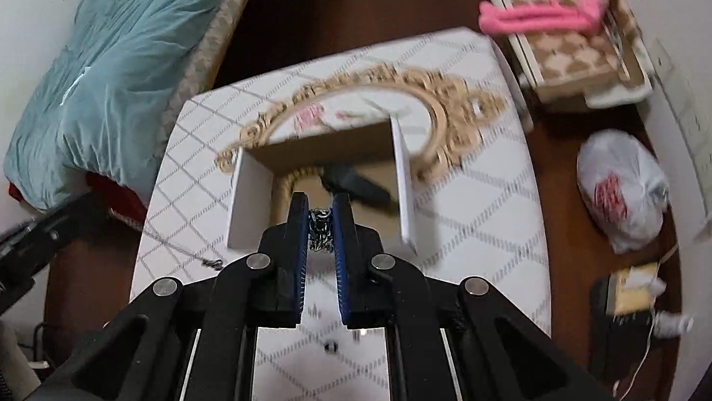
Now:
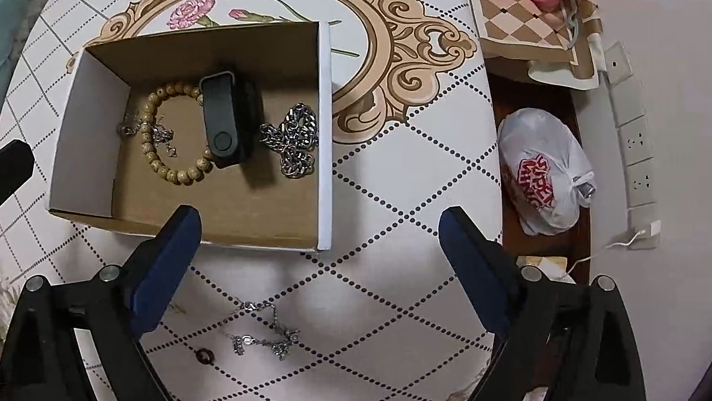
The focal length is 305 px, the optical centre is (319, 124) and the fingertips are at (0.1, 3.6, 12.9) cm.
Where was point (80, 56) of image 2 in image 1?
[239, 155]
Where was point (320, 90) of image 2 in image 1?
[396, 157]
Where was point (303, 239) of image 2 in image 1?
[395, 250]
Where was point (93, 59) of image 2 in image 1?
[250, 157]
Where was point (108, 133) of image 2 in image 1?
[263, 203]
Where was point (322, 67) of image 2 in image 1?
[395, 144]
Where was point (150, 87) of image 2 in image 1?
[287, 171]
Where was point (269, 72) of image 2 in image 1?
[369, 154]
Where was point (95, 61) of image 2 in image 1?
[251, 158]
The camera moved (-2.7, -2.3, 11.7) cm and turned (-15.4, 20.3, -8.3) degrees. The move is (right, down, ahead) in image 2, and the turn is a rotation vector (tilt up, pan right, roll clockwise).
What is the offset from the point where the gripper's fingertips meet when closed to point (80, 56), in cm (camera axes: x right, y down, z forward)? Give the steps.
Match in image 1: (239, 155)
Lens distortion: too large to triangulate
Depth: about 16.5 cm
Right of the camera: about -17.2 cm
Down from the camera: about -4.9 cm
From the fingertips = (right, down, depth) - fingertips = (-17.2, -4.9, 16.5) - (0.1, 3.6, 12.9) = (-17.3, -8.5, 3.6) cm
Between the fingers? no
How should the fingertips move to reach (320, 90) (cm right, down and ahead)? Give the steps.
Match in image 1: (396, 157)
Lens distortion: too large to triangulate
Depth: about 14.8 cm
Right of the camera = (x - centre x) * depth / focal length = (320 - 319) * 14.8 / 305 = 0.0 cm
Down from the camera = (y - centre y) * depth / focal length = (90 - 124) * 14.8 / 305 = -1.6 cm
From the fingertips = (right, down, depth) - fingertips = (0.0, -1.6, 14.8) - (0.1, 3.6, 12.9) = (-0.1, -5.2, 1.9) cm
Between the fingers? no
